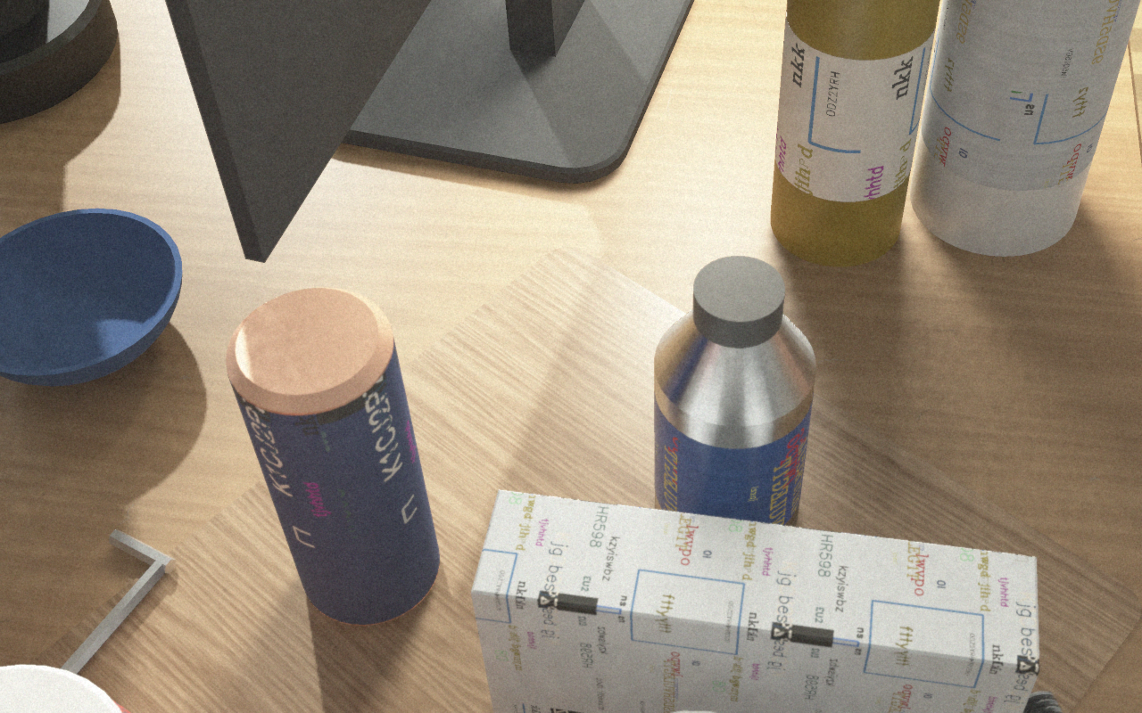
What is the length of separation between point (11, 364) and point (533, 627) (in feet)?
0.975

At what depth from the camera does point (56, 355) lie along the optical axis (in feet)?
2.060

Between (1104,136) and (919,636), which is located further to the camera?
(1104,136)

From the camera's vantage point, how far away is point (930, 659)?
1.369 ft

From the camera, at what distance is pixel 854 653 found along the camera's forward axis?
0.423m

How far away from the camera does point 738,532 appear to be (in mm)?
446

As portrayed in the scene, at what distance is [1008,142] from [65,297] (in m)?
0.421

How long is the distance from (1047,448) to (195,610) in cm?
34.0

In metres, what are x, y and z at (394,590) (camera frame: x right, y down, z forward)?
(-0.064, 0.085, 0.518)

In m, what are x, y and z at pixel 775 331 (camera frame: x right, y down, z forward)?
(0.067, -0.008, 0.471)

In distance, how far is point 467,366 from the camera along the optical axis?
0.616m

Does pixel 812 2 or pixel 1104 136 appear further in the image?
pixel 1104 136

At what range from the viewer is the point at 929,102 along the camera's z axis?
24.60 inches

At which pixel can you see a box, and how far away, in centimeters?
(742, 616), 42.7 centimeters

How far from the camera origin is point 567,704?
48.2 cm

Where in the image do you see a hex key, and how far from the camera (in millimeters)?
(128, 602), 540 millimeters

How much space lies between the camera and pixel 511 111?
2.339ft

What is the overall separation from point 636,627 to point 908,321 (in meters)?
0.246

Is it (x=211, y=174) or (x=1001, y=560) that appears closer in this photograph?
(x=1001, y=560)
